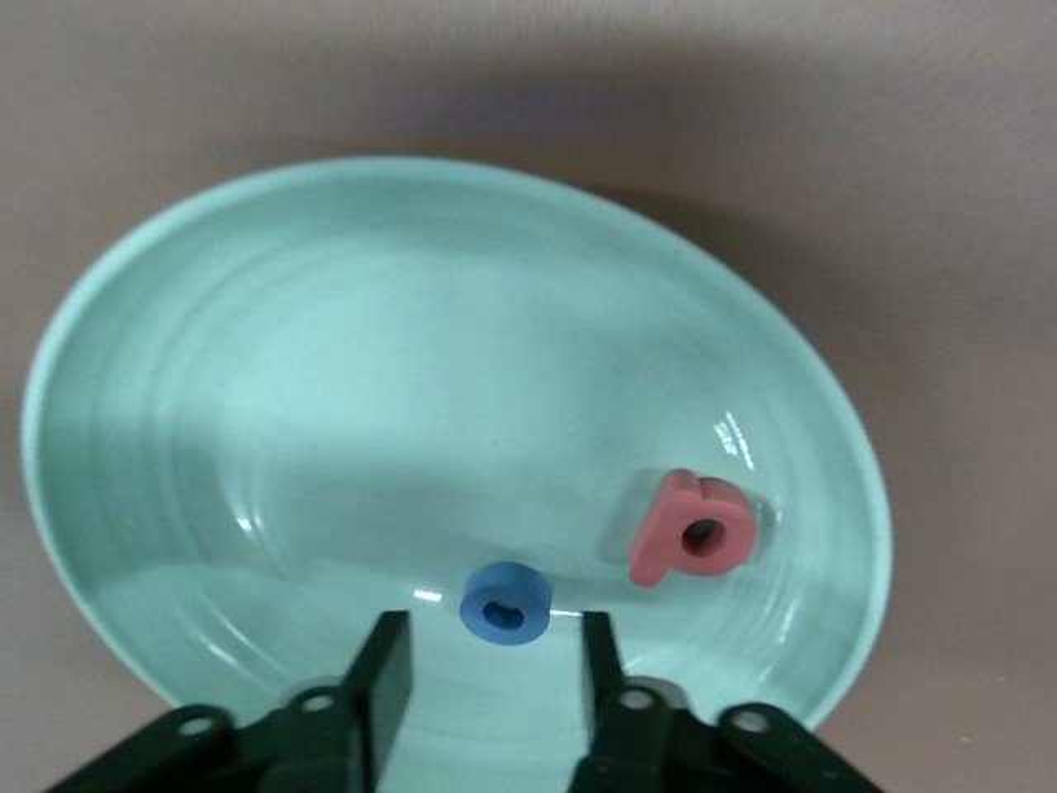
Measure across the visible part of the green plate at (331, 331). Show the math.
True span ≈ 18.4 cm
Opposite edges: (25, 475), (881, 475)
Span in pixels = 881 - 25 = 856 px
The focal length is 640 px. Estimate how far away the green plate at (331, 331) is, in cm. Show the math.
Depth = focal length × true span / span in pixels = 640 × 18.4 / 856 = 13.8 cm
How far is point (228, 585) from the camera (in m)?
0.184
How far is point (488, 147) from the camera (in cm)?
12.8
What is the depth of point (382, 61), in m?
0.122
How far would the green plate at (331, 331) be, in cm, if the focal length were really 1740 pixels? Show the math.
Depth = focal length × true span / span in pixels = 1740 × 18.4 / 856 = 37.4 cm
